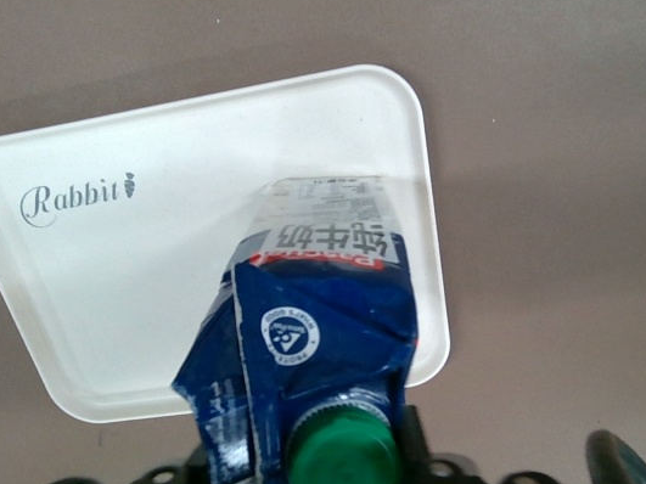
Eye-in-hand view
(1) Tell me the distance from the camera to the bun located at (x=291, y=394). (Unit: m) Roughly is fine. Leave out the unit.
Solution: not in the image
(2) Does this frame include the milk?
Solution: yes
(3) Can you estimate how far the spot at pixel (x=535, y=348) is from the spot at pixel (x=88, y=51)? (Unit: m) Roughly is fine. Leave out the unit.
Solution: 0.35
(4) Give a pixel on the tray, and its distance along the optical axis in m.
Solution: (x=140, y=279), 0.33 metres
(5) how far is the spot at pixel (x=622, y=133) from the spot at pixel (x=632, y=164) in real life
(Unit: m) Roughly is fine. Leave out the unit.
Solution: 0.02
